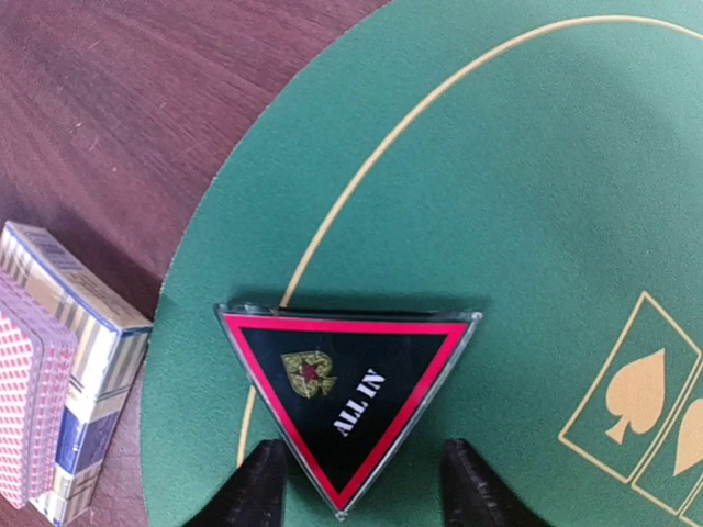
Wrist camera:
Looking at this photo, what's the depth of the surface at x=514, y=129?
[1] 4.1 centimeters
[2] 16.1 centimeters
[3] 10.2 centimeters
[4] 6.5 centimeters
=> [3]
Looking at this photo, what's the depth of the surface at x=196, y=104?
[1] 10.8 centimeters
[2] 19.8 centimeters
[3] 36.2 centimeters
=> [1]
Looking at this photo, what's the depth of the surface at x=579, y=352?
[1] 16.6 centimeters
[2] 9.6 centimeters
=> [2]
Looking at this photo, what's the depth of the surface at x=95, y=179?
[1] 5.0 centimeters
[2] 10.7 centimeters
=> [2]
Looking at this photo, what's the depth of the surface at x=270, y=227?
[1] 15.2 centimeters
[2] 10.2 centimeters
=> [2]
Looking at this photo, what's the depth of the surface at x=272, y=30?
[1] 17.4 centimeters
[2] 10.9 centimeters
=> [2]
